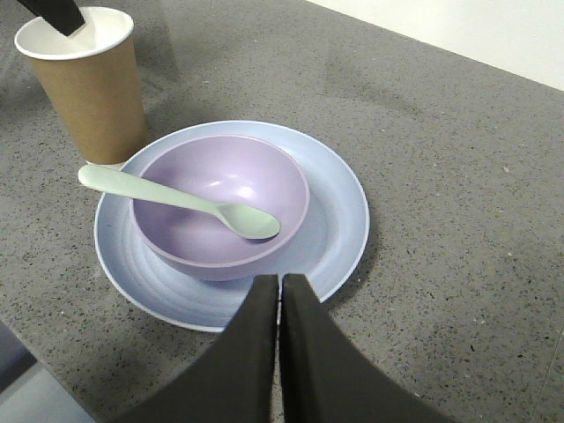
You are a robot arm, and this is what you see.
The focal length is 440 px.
What distance is the spot at pixel column 442, row 374 from the camera at? Roughly is fine. Reply in plain English. It's 311 mm away.
depth of the spot at pixel column 512, row 150
Roughly is fine. Reply in plain English. Roughly 476 mm.
How big is the depth gap between the spot at pixel column 382, row 29 and the spot at pixel column 70, row 374? Roughly is fine. Reply in plain English. Looks like 345 mm.
